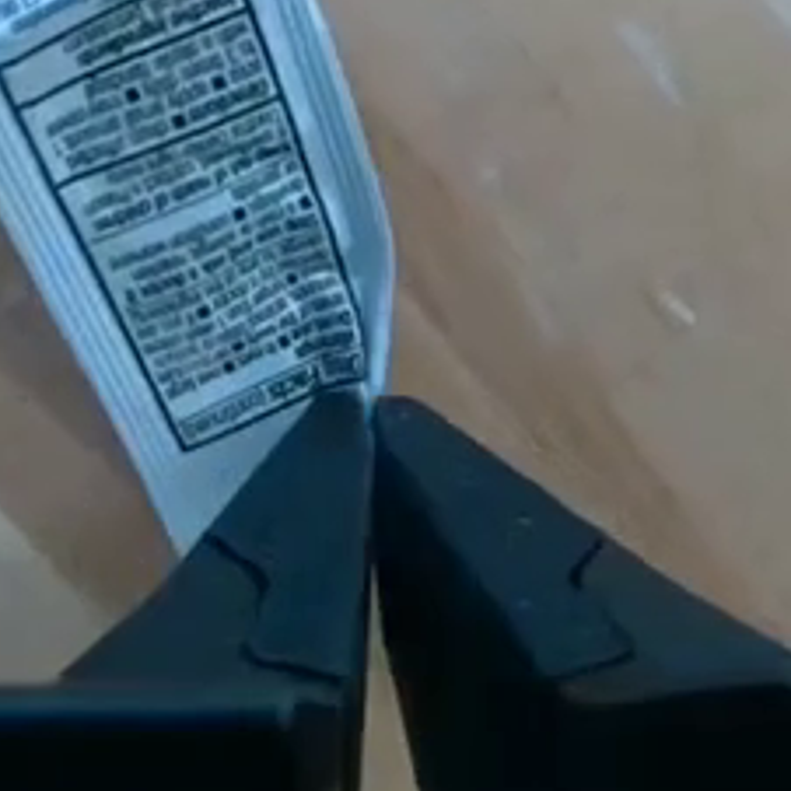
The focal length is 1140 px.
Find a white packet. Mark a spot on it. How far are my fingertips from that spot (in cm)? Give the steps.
Where the fingertips would meet: at (381, 440), depth: about 10.9 cm
White packet: at (106, 12), depth: about 9.9 cm
Ahead = object depth - fingertip depth = 9.9 - 10.9 = -1.0 cm
Right of the fingertips: about -2.5 cm
Down from the fingertips: about -3.9 cm
Straight-line distance = sqrt(ahead^2 + right^2 + down^2) = sqrt((-1.0)^2 + (-2.5)^2 + (-3.9)^2) = 4.7 cm
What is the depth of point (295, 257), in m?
0.105
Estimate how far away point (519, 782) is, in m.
0.063
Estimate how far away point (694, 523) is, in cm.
12.4
